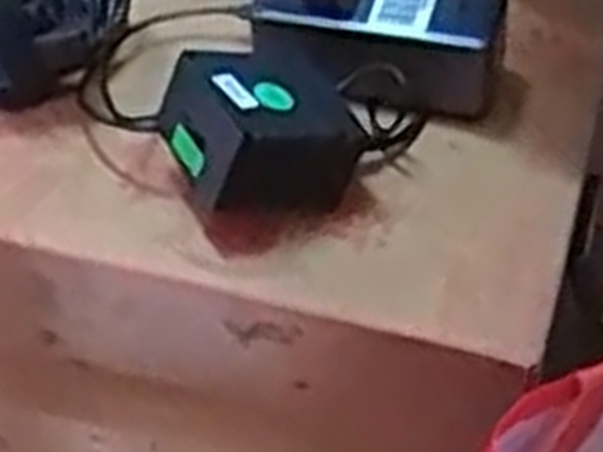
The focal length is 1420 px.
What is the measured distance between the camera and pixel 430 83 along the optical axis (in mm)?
758

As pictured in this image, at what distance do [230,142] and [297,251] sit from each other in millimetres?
69

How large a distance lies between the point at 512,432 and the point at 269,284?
0.135 m

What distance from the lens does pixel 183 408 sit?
0.770 metres

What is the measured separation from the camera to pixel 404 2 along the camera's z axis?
762mm

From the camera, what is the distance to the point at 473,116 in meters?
0.781

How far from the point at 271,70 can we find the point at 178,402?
18.6cm

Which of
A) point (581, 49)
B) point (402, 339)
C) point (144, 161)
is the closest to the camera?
point (402, 339)

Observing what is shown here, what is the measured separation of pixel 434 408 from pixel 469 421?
1.8cm

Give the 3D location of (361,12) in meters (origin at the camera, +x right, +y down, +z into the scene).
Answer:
(0.032, -0.116, 0.770)

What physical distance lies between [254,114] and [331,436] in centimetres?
17.8

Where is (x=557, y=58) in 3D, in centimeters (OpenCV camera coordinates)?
(14.7, -9.6, 82.1)

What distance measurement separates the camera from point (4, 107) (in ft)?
2.533

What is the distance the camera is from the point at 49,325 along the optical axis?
0.747 meters

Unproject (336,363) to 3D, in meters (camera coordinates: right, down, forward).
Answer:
(0.017, 0.068, 0.701)

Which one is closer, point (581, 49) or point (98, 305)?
point (98, 305)

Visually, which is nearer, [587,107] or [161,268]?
[161,268]

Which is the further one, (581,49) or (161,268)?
(581,49)

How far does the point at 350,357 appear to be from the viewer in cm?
69.6

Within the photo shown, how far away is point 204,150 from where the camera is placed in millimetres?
681

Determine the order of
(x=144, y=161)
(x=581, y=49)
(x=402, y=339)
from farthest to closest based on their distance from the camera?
1. (x=581, y=49)
2. (x=144, y=161)
3. (x=402, y=339)

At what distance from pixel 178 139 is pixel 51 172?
101mm

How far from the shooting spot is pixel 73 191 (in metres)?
0.756
